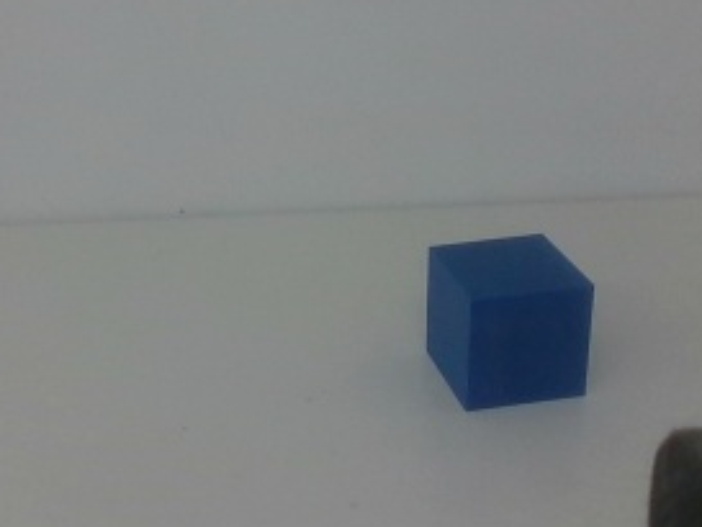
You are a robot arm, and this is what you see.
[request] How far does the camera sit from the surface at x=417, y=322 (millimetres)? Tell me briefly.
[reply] Along the camera's viewing axis, the surface at x=417, y=322 is 539 millimetres out.
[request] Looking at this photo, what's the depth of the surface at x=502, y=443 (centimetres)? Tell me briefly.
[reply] The depth of the surface at x=502, y=443 is 45.3 centimetres.
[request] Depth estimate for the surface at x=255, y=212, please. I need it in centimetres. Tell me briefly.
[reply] The surface at x=255, y=212 appears at a camera distance of 64.9 centimetres.
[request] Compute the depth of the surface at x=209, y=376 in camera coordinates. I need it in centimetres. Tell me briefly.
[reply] The camera is separated from the surface at x=209, y=376 by 49.7 centimetres.
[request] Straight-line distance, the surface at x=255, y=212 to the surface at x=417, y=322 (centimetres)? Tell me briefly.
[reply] The straight-line distance between the surface at x=255, y=212 and the surface at x=417, y=322 is 15.0 centimetres.
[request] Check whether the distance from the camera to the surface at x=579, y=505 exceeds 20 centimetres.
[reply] Yes
